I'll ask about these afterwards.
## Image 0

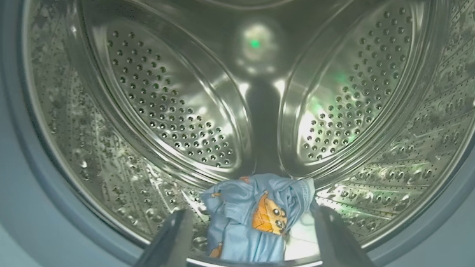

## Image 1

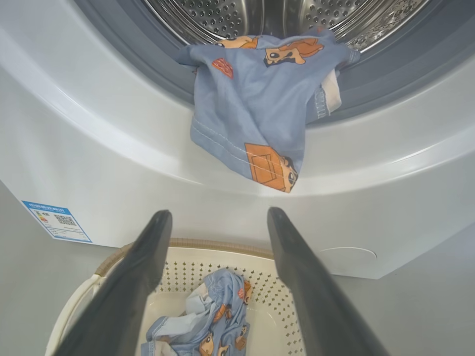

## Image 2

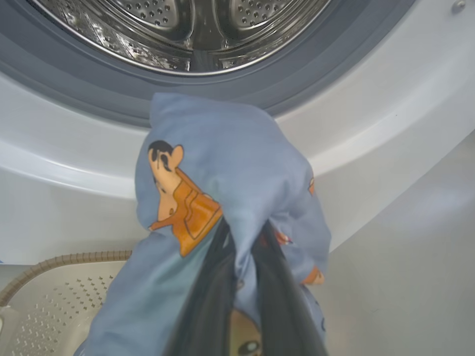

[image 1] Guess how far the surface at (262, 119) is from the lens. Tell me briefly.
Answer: Approximately 16.5 centimetres.
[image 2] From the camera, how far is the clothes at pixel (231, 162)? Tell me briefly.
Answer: I'd say 9.5 centimetres.
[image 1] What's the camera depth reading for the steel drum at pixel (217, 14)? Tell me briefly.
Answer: I'd estimate 42.8 centimetres.
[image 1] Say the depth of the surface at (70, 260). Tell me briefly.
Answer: Looks like 39.3 centimetres.
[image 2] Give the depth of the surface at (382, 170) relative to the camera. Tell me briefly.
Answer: It's roughly 25.2 centimetres from the lens.
